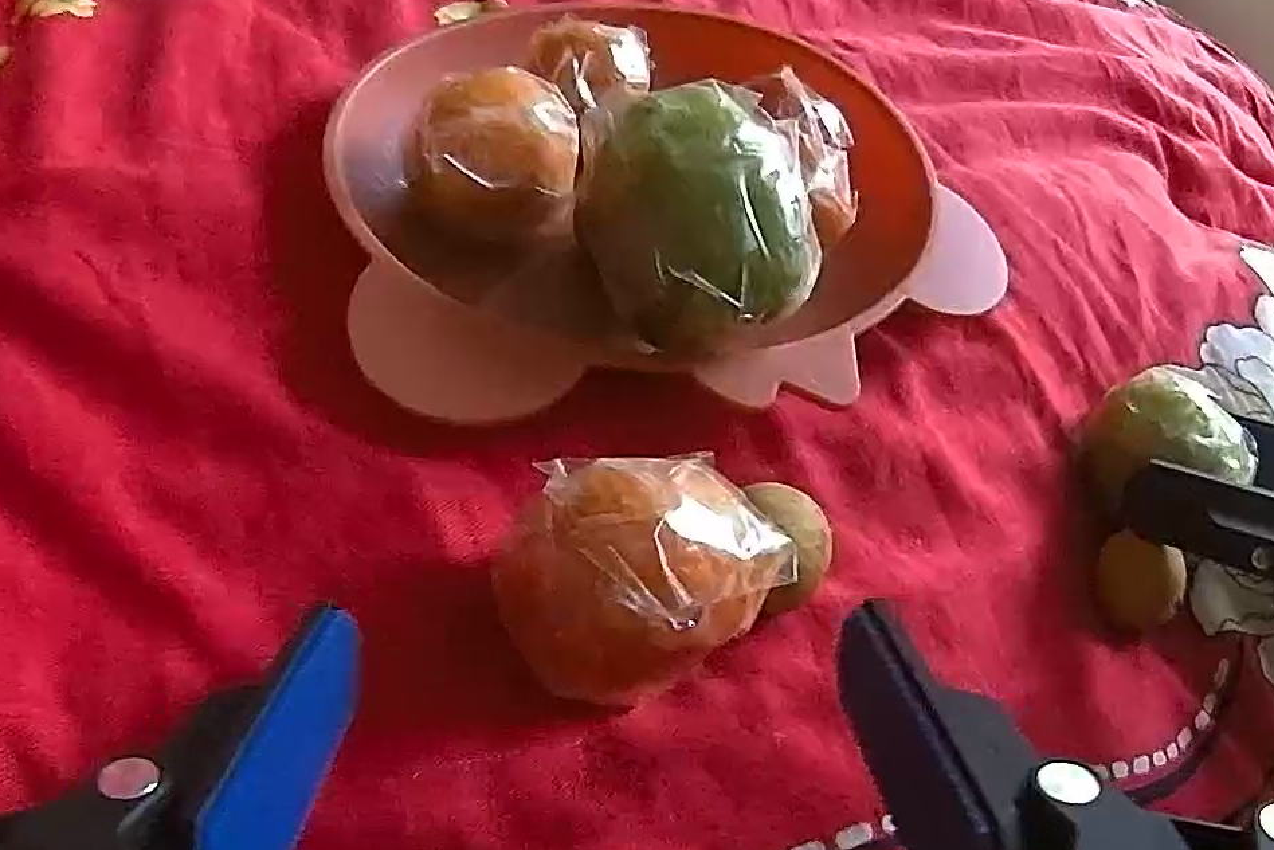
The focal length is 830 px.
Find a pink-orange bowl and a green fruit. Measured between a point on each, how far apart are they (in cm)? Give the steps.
Pink-orange bowl: at (457, 326), depth ≈ 15.4 cm
Green fruit: at (696, 206), depth ≈ 14.4 cm
Gap in the image plane ≈ 4.9 cm
Depth gap = 15.4 - 14.4 = 1.0 cm
Distance = sqrt(gap in the image plane^2 + depth gap^2) = sqrt(4.9^2 + 1.0^2) = 5.0 cm
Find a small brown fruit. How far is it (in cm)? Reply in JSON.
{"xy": [1135, 575], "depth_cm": 15.8}
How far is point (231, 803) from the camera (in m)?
0.069
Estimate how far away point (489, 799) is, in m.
0.119
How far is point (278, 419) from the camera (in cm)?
14.9
